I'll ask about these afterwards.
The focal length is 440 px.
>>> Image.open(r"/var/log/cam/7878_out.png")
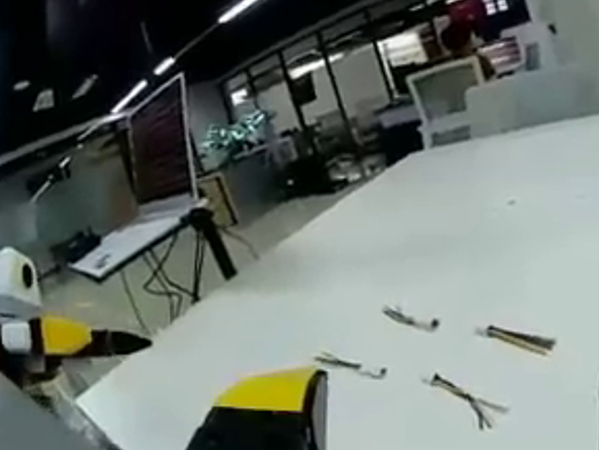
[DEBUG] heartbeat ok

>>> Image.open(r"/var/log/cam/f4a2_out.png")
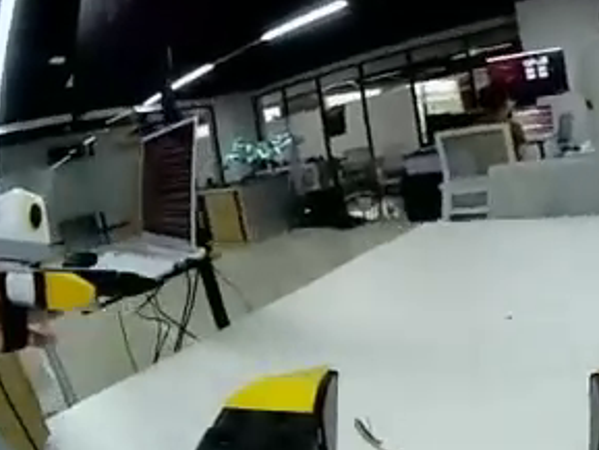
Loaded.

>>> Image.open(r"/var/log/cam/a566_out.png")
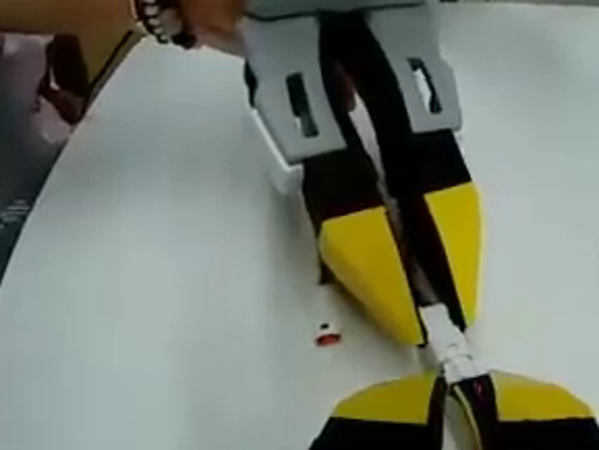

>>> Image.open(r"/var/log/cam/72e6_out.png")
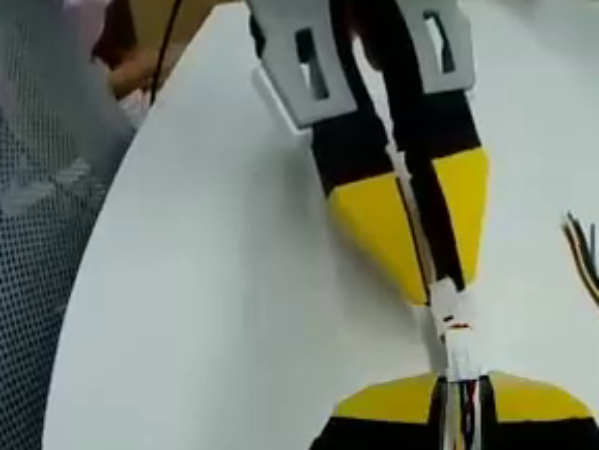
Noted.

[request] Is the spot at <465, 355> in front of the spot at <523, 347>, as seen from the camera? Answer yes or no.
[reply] Yes
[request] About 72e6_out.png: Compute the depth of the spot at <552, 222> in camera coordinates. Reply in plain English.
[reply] 0.6ft from the camera.
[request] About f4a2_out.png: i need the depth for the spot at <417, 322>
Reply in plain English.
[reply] About 2.2ft from the camera.
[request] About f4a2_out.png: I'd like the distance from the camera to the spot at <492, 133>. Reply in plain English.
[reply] Estimated at 7.3ft.
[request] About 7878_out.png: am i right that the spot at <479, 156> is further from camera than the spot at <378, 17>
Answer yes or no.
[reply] No
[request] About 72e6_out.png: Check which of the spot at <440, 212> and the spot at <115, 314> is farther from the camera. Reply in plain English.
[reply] That's the spot at <115, 314>.
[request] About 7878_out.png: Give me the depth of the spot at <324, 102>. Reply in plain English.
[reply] Depth: 18.3ft.
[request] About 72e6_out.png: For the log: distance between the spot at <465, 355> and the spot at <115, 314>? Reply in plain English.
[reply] Around 0.5ft, point to point.
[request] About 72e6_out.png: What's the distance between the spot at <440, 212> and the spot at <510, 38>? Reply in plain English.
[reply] 1.0ft
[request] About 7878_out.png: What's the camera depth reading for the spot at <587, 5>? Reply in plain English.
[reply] I'd say 5.9ft.
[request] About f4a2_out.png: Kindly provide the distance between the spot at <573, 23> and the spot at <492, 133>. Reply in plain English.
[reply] 11.3ft
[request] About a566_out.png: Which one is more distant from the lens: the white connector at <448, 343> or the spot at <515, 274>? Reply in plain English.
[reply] the spot at <515, 274>
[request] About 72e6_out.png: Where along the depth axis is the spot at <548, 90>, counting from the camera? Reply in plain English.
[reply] I'd say 0.9ft.
